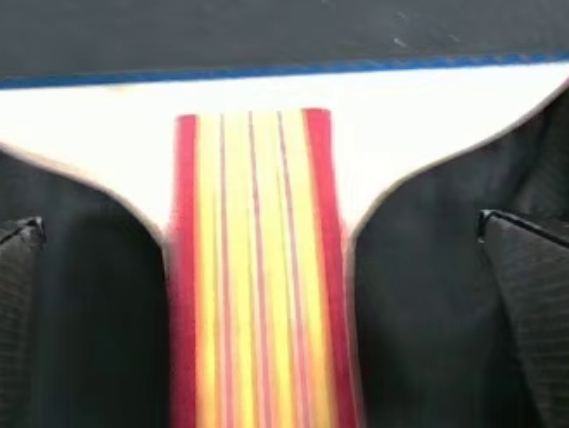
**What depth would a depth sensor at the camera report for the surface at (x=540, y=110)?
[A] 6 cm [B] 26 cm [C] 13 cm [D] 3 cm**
C

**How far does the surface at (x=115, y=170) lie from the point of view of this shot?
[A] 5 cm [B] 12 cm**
B

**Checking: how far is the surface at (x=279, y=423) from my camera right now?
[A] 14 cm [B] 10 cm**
B

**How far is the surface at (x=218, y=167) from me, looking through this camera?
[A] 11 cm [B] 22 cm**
A

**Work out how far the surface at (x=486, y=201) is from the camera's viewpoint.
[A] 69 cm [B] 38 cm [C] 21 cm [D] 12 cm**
D

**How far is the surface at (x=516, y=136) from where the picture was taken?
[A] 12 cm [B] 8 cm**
A

